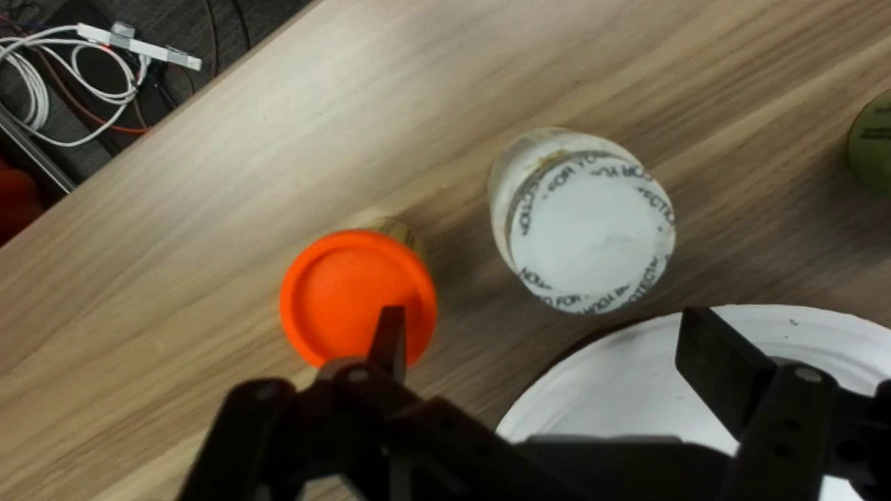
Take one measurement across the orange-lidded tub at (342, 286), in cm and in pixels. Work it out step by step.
Physical size ≈ 5.0 cm
Opposite edges: (280, 300), (436, 295)
Size in pixels = √((436 - 280)² + (300 - 295)²) = 156 px
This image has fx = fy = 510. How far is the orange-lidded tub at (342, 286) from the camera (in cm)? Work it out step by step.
Distance from the camera = focal length · physical size / size in pixels = 510 · 5.0 / 156 = 16.3 cm
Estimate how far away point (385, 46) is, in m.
0.193
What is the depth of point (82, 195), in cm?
21.6
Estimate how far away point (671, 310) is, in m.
0.215
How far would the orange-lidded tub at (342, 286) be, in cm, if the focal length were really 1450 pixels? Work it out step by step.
Distance from the camera = focal length · physical size / size in pixels = 1450 · 5.0 / 156 = 46.5 cm
